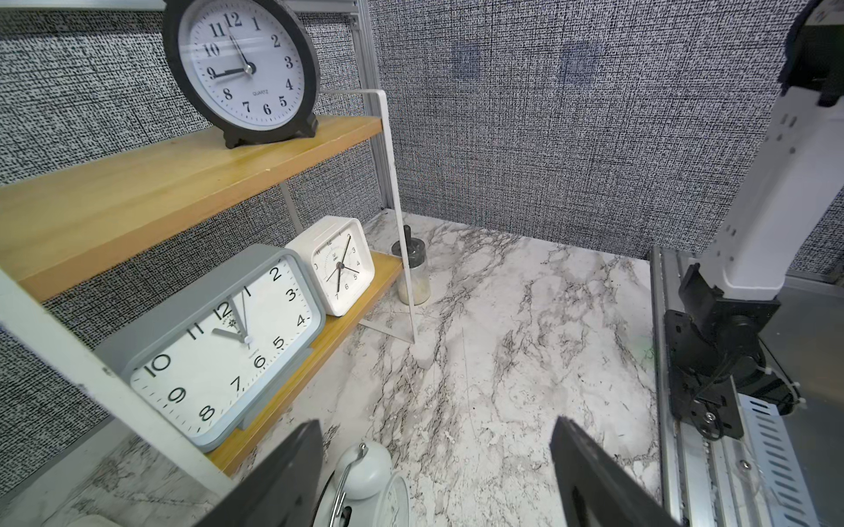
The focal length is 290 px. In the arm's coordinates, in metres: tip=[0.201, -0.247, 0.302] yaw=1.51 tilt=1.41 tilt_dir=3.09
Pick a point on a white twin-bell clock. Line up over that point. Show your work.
White twin-bell clock: pixel (366, 474)
Where the gripper would land: below the picture
Offset right in the picture ≈ -0.063 m
Offset up in the picture ≈ 0.053 m
Picture right, in the arm's axes = (cos(yaw), sin(yaw)) = (cos(1.51), sin(1.51)) = (0.061, 0.998)
Picture up, in the arm's axes = (-sin(yaw), cos(yaw)) = (-0.998, 0.061)
Move = offset right · picture right + offset up · picture up = -0.063 · (0.061, 0.998) + 0.053 · (-0.998, 0.061) = (-0.057, -0.060) m
New position = tip + move = (0.201, -0.247) + (-0.057, -0.060) = (0.144, -0.307) m
Distance to move = √((-0.057)² + (-0.060)²) = 0.083 m
Lined up to begin with (within 0.02 m)? 0.083 ≥ 0.02, so no
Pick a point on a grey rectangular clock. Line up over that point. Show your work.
Grey rectangular clock: pixel (220, 346)
Where the gripper would land: below the picture
Offset right in the picture ≈ -0.174 m
Offset up in the picture ≈ 0.109 m
Picture right, in the arm's axes = (cos(yaw), sin(yaw)) = (cos(1.51), sin(1.51)) = (0.061, 0.998)
Picture up, in the arm's axes = (-sin(yaw), cos(yaw)) = (-0.998, 0.061)
Move = offset right · picture right + offset up · picture up = -0.174 · (0.061, 0.998) + 0.109 · (-0.998, 0.061) = (-0.119, -0.167) m
New position = tip + move = (0.201, -0.247) + (-0.119, -0.167) = (0.082, -0.414) m
Distance to move = √((-0.119)² + (-0.167)²) = 0.205 m
Lined up to begin with (within 0.02 m)? 0.205 ≥ 0.02, so no
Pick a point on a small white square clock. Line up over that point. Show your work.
Small white square clock: pixel (340, 264)
Where the gripper would land: below the picture
Offset right in the picture ≈ -0.105 m
Offset up in the picture ≈ 0.216 m
Picture right, in the arm's axes = (cos(yaw), sin(yaw)) = (cos(1.51), sin(1.51)) = (0.061, 0.998)
Picture up, in the arm's axes = (-sin(yaw), cos(yaw)) = (-0.998, 0.061)
Move = offset right · picture right + offset up · picture up = -0.105 · (0.061, 0.998) + 0.216 · (-0.998, 0.061) = (-0.222, -0.092) m
New position = tip + move = (0.201, -0.247) + (-0.222, -0.092) = (-0.021, -0.339) m
Distance to move = √((-0.222)² + (-0.092)²) = 0.240 m
Lined up to begin with (within 0.02 m)? 0.240 ≥ 0.02, so no
